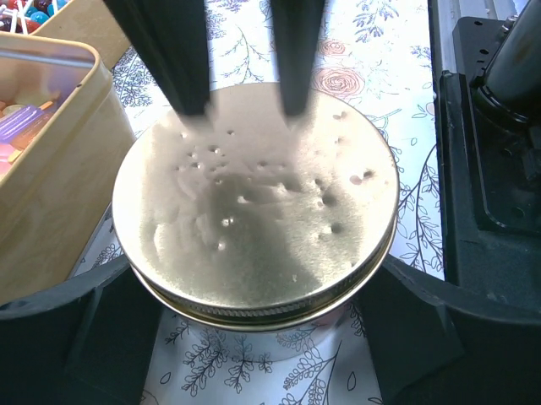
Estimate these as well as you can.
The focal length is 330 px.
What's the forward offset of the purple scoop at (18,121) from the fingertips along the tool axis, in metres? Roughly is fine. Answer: 0.06 m
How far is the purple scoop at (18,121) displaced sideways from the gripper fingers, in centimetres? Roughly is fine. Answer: 13 cm left
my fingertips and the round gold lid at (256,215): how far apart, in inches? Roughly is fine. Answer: 3 in
